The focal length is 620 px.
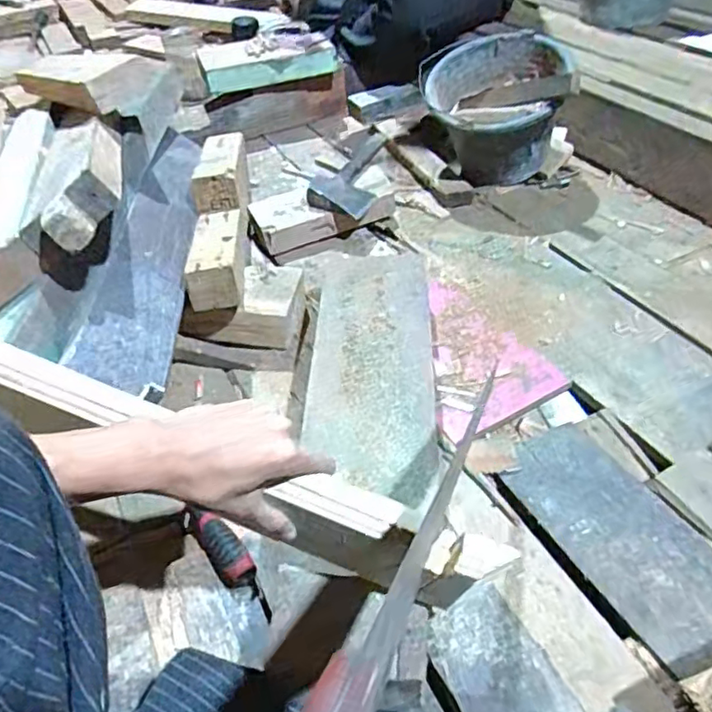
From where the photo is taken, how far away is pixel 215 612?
0.625 m

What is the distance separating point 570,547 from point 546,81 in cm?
70.9

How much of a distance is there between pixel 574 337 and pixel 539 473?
23.1 cm

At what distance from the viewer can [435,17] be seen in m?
1.353

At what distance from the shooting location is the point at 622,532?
0.653 metres

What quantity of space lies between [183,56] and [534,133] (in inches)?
38.64

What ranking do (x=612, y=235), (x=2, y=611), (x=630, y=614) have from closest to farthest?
(x=2, y=611) → (x=630, y=614) → (x=612, y=235)

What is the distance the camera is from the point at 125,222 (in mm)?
831

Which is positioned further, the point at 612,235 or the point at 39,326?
the point at 612,235

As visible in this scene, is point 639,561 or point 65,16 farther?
point 65,16

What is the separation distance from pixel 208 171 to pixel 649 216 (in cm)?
71.7

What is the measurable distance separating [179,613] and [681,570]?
503 millimetres

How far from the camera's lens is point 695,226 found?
1.011 m

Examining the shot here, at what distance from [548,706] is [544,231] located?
0.724 metres

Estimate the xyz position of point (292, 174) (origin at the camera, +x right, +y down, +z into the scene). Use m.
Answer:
(-0.126, -0.363, 1.245)

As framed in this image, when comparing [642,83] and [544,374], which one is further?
[642,83]

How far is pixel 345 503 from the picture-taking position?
1.489 feet

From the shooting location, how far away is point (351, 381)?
2.334ft

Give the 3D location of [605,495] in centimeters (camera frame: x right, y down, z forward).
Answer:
(27.4, 15.3, 68.5)

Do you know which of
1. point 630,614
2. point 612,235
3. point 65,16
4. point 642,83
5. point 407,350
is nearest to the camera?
point 630,614

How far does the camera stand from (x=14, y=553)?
10.75 inches

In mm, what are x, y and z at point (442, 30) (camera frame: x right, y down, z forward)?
(192, -717, 1376)

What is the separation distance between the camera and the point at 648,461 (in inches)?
28.05
